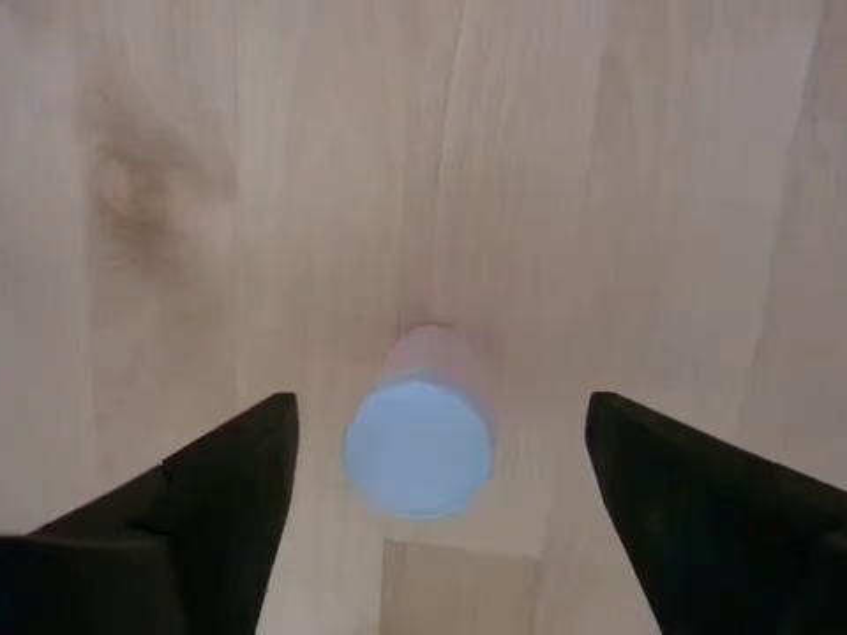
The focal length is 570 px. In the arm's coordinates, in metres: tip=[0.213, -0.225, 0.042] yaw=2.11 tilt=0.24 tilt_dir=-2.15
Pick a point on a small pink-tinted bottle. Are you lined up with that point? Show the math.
Small pink-tinted bottle: at (419, 429)
Going straight down, the gripper lands at: (438, 422)
Gap right in the image: about -0.004 m
Gap up in the image: about -0.001 m
Image right, in the arm's axes = (cos(yaw), sin(yaw)) = (cos(2.11), sin(2.11)) = (-0.513, 0.858)
Image up, in the arm's axes = (-sin(yaw), cos(yaw)) = (-0.858, -0.513)
Move = gap right * image right + gap up * image up = -0.004 * (-0.513, 0.858) + (-0.001) * (-0.858, -0.513) = (0.003, -0.003) m
Target = tip + move = (0.213, -0.225) + (0.003, -0.003) = (0.216, -0.228) m
Distance to move = sqrt(0.003^2 + (-0.003)^2) = 0.004 m
Lined up (within 0.02 m)? 0.004 < 0.02, so yes
